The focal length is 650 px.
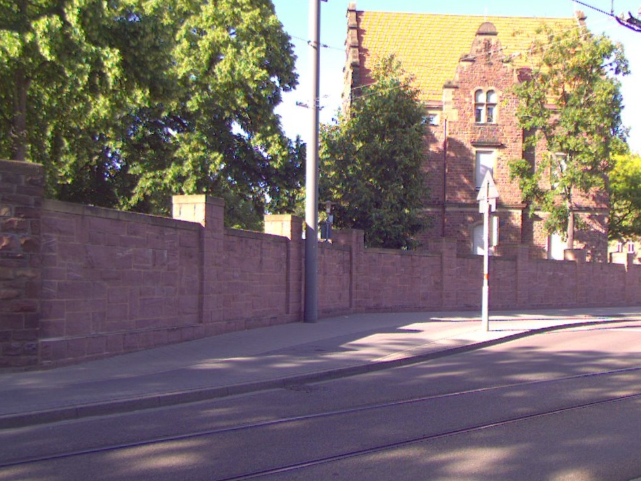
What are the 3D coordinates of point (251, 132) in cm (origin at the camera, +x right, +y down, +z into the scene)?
(-338, -507, 3235)

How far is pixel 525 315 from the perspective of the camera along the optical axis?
2066cm

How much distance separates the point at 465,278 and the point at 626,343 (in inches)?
439

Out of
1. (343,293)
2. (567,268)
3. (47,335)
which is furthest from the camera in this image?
(567,268)

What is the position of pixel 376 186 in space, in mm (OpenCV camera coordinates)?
(2291, -2119, 26915)

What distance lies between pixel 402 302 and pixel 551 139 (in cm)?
2113

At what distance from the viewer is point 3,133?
20.5 metres

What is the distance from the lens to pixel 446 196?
43.5 m

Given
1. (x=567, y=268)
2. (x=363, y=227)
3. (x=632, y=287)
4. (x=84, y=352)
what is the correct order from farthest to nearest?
1. (x=632, y=287)
2. (x=567, y=268)
3. (x=363, y=227)
4. (x=84, y=352)

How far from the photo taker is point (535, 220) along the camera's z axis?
44.5 m

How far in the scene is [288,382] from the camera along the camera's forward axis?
29.7ft

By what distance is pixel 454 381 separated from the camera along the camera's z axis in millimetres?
9151

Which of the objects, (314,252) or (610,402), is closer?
(610,402)

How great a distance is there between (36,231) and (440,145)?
37.6 m

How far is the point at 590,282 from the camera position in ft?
104

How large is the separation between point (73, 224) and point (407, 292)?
599 inches

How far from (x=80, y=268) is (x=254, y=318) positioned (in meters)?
5.65

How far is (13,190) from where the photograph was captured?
8916 mm

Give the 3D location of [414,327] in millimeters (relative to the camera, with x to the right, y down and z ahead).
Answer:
(2308, 2033, 15883)

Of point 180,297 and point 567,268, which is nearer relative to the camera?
point 180,297

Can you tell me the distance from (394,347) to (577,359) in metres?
3.27

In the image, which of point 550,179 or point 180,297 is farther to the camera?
point 550,179

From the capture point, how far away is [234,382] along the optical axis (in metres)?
8.47
